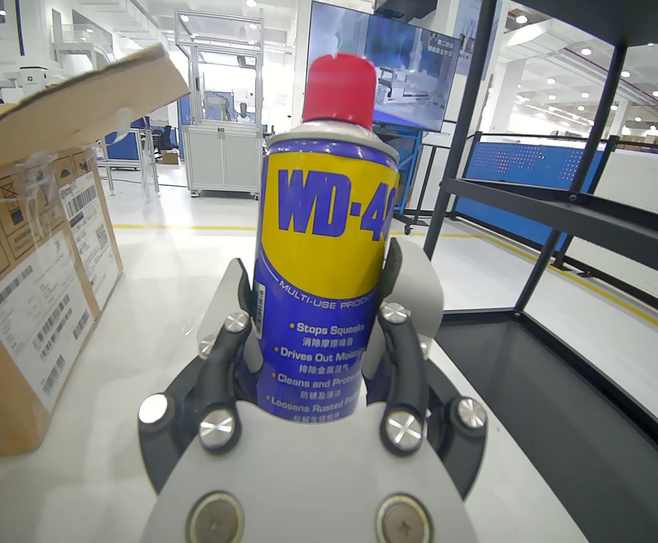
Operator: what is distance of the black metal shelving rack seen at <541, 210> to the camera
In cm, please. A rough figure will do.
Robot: 31
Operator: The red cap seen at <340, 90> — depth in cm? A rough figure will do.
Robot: 9
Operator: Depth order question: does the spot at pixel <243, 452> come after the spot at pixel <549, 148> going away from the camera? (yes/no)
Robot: No
